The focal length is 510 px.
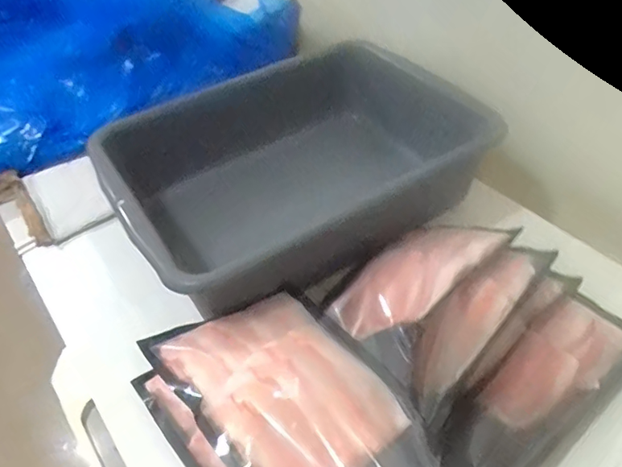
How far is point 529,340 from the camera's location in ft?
1.896

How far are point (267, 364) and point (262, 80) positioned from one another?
54.0 cm

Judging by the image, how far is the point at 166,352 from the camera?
1.801 ft

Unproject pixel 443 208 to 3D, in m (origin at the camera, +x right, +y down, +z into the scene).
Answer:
(0.196, -0.037, 0.747)

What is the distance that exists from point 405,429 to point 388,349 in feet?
0.284

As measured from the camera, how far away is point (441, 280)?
571mm

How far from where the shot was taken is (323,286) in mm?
696

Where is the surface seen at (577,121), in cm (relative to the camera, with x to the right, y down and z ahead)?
(42.2, -17.8, 80.2)

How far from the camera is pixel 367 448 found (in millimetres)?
471

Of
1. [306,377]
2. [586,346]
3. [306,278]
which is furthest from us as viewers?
[306,278]

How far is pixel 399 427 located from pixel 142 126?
1.835 feet

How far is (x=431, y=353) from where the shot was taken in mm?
525

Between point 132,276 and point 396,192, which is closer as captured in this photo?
point 396,192

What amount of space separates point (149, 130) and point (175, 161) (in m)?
0.063

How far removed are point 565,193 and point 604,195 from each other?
0.058 metres

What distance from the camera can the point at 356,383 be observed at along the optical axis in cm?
50.1

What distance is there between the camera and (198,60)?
4.039 ft

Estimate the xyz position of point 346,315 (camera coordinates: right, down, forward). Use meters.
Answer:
(0.042, 0.096, 0.593)

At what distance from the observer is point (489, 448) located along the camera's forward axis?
1.654ft

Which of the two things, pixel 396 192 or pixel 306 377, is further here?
pixel 396 192

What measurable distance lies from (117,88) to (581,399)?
3.229ft

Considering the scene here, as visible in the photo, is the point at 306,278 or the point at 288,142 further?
the point at 288,142

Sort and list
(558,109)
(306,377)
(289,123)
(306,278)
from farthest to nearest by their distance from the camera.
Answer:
1. (289,123)
2. (558,109)
3. (306,278)
4. (306,377)
